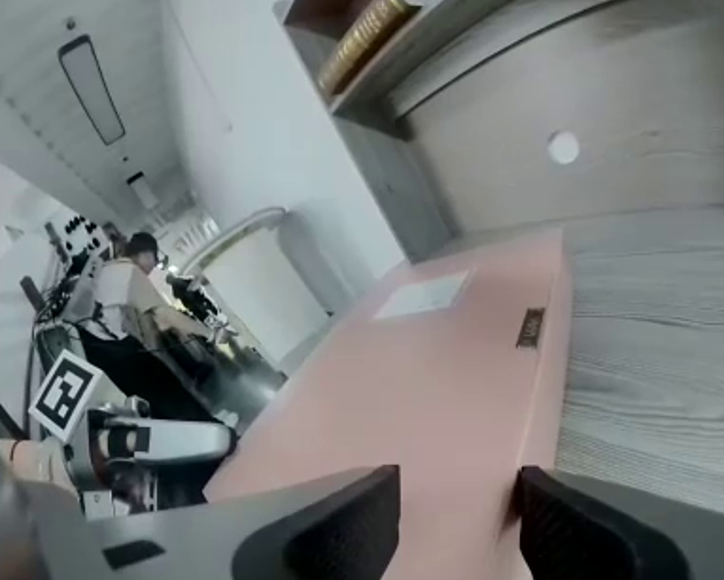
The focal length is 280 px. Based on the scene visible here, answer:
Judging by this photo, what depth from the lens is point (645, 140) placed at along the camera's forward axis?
0.761 ft

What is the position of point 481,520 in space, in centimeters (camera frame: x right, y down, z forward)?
(3.6, 8.0, 7.4)

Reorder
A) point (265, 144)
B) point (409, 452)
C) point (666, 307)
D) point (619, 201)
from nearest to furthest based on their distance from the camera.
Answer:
1. point (409, 452)
2. point (666, 307)
3. point (619, 201)
4. point (265, 144)

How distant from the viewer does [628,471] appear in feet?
0.263

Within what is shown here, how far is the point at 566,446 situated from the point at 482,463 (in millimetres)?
75

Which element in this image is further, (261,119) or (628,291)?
(261,119)

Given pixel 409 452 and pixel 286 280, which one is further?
pixel 286 280

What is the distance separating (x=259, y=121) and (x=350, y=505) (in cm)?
137.2

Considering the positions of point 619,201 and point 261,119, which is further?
point 261,119

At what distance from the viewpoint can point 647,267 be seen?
0.603ft

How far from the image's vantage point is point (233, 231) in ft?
3.221

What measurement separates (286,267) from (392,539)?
1135 mm

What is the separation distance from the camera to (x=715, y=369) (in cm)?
7.8

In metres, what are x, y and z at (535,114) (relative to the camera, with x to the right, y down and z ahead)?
(0.233, -0.272, 0.343)

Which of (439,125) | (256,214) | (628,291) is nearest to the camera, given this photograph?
(628,291)

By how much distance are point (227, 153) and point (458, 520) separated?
2092 mm

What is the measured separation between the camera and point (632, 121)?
23.6 centimetres

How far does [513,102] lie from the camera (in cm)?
36.1

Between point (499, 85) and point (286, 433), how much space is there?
1.663 ft

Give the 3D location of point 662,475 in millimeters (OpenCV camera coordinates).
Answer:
(132, 85, 66)

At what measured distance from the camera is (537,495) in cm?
5.9

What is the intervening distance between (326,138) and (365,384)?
2.820ft

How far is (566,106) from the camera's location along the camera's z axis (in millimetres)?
300
